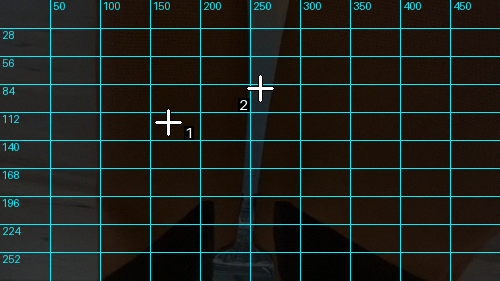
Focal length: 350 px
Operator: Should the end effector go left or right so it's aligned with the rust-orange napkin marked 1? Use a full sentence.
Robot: To reach the rust-orange napkin marked 1, the hand has to go left.
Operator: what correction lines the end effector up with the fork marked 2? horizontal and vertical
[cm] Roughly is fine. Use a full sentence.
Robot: Aligning the claw with the fork marked 2 in the gripper's frame takes 0 cm right and 4 cm up.
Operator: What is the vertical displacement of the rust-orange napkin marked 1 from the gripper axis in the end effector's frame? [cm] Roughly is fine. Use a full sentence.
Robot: Measured in the wrist cam image, the rust-orange napkin marked 1's vertical distance from the end effector's aim line is 3 cm up.
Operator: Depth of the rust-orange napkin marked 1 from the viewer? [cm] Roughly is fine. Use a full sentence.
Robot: The camera's distance to the rust-orange napkin marked 1 comes out to 10 cm.
